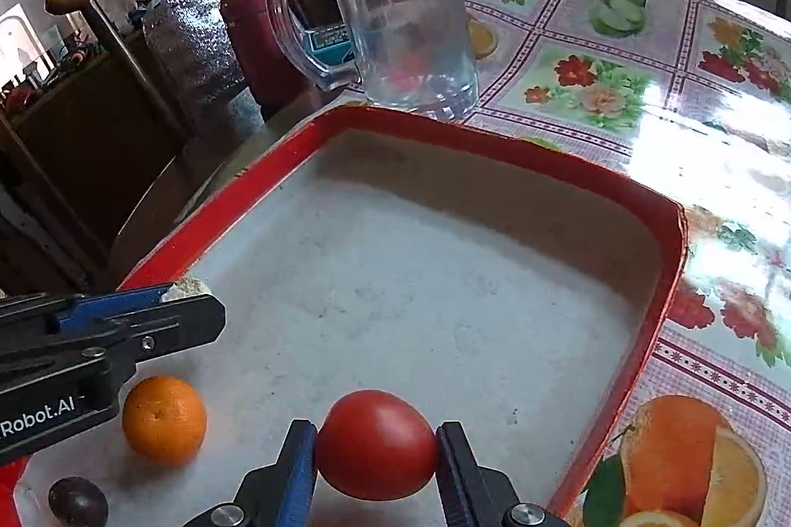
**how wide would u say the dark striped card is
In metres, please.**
Not in this picture

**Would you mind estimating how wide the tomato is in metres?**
About 0.033m

